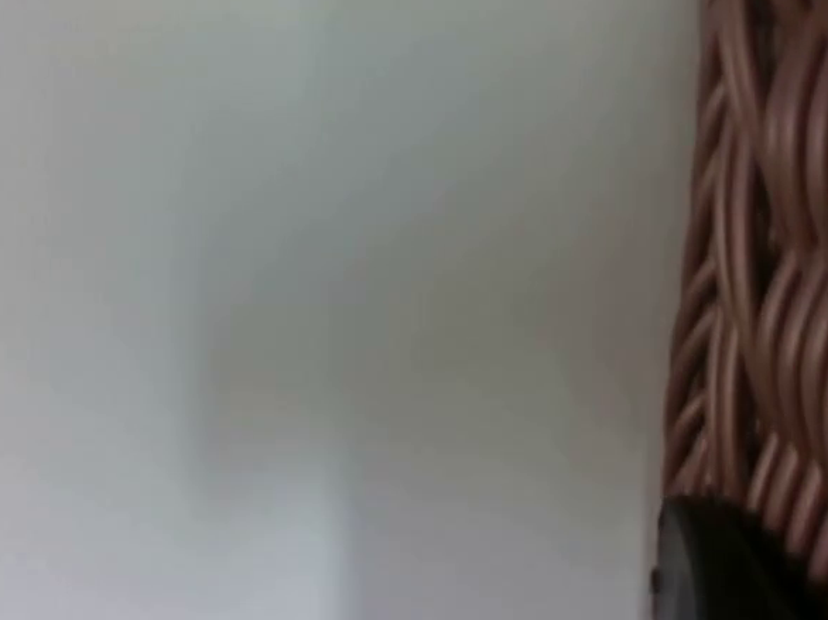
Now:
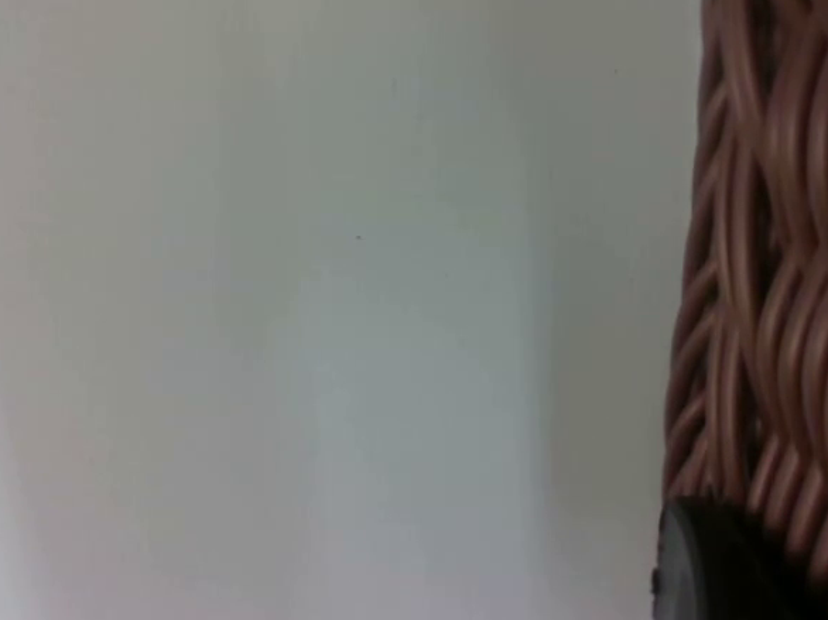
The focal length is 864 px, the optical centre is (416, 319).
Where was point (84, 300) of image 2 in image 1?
out of view
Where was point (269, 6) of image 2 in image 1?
out of view
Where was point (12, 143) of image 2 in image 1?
out of view
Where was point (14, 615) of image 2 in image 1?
out of view
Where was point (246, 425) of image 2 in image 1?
out of view
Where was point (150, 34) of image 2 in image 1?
out of view
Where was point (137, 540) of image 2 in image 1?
out of view
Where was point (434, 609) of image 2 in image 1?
out of view
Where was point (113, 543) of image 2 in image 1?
out of view
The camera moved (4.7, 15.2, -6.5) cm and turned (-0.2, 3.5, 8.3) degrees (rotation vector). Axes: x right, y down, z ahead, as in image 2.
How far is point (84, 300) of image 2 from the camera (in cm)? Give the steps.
Match in image 1: out of view, so can't triangulate
Depth by eye ≈ 21.4 cm
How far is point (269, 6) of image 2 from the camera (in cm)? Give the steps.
Match in image 1: out of view, so can't triangulate
Depth by eye ≈ 22.2 cm
